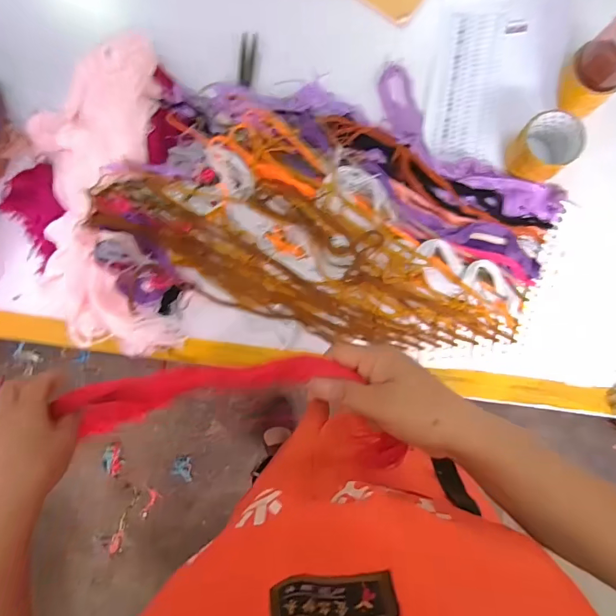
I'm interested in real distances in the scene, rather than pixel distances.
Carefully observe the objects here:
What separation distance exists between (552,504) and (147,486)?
4.243 ft

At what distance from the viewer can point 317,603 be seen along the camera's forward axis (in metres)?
0.199

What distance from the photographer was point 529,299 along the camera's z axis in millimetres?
650

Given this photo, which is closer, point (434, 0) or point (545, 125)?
point (545, 125)

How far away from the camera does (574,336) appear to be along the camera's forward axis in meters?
0.652

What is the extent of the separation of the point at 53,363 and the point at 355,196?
1211mm

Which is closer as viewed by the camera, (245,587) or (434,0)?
(245,587)

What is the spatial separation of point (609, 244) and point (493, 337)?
234mm

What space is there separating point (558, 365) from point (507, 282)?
15.4 cm

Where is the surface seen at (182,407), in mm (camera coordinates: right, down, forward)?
(-394, 312, 1321)

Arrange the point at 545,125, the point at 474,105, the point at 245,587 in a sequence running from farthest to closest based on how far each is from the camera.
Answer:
the point at 474,105
the point at 545,125
the point at 245,587

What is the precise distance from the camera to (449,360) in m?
0.657

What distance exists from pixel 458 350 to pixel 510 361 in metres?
0.082

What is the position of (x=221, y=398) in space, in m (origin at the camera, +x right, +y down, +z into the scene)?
(-0.278, 0.288, 1.341)

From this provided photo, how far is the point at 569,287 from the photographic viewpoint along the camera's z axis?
25.82 inches

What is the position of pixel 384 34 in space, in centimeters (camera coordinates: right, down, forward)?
(12.5, -44.8, 68.8)

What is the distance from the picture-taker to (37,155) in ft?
2.306

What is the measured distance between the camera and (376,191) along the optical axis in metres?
0.620

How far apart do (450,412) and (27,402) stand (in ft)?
1.310

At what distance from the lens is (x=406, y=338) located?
65.3 cm

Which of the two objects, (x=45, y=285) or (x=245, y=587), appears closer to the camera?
(x=245, y=587)

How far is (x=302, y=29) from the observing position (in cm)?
70.1

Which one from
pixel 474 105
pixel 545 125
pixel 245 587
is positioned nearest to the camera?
pixel 245 587
